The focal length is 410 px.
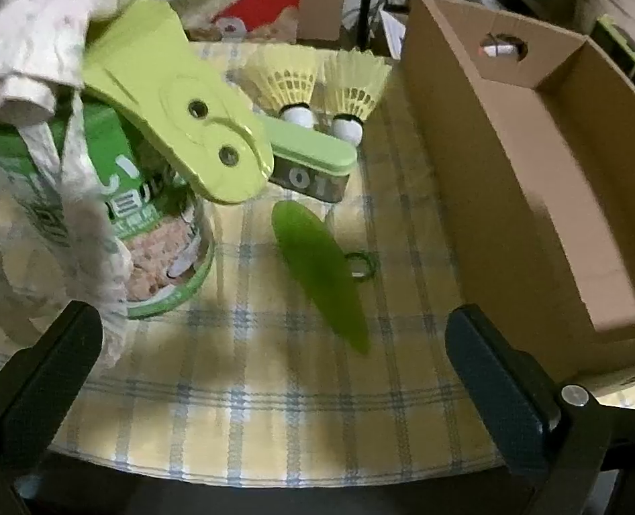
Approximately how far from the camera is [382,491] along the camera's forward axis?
0.199 meters

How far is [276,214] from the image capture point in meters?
0.282

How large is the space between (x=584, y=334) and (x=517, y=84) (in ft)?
1.258

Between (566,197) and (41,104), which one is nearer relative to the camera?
(41,104)

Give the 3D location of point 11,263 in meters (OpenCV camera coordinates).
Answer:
(-0.211, 0.013, 0.234)

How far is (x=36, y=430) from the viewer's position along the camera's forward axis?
0.064m

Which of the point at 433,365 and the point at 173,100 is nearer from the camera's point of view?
the point at 173,100

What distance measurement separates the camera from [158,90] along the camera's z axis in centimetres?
12.0

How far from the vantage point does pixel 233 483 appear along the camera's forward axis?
0.624 ft

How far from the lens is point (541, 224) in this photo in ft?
0.609

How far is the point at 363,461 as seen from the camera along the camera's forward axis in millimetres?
204

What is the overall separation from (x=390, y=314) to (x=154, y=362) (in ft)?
0.471

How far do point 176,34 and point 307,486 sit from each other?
21.7 cm

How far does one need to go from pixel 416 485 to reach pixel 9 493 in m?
0.210

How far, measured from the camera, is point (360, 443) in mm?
210

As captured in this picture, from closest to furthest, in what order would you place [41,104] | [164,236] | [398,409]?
[41,104], [164,236], [398,409]

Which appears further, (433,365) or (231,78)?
(231,78)

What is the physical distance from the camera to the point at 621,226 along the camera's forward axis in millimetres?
327

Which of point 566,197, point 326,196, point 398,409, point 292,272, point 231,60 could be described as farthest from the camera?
point 231,60

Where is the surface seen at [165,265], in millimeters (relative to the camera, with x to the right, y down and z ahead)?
(-78, 5, 204)

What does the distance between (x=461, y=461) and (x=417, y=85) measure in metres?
0.316

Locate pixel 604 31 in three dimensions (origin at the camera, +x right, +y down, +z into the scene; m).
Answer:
(0.522, -0.358, 0.517)

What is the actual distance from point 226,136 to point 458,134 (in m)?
0.198
